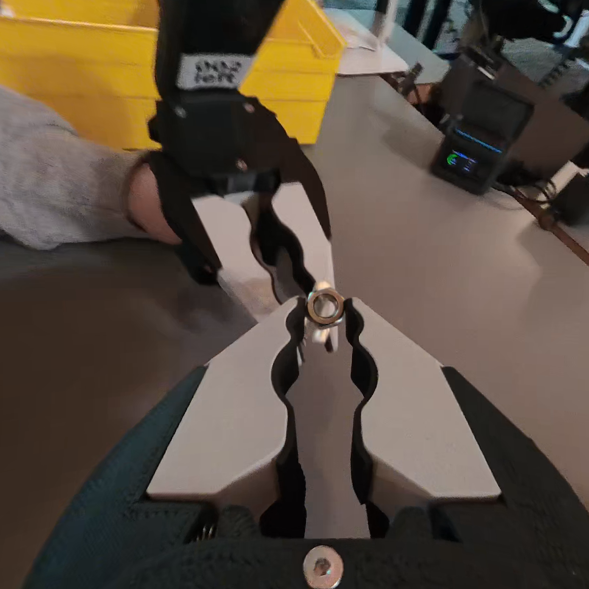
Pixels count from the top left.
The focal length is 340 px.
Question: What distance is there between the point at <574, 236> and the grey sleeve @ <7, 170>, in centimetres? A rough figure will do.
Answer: approx 54 cm

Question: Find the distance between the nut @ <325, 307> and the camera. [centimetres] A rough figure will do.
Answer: Maybe 15 cm.

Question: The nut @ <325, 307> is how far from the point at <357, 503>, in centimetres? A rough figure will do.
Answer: Roughly 14 cm in a straight line.

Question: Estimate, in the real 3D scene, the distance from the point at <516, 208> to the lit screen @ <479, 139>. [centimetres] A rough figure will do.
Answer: That's roughly 10 cm.

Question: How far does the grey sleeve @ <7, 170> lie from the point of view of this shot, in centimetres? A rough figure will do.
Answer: Depth: 25 cm.

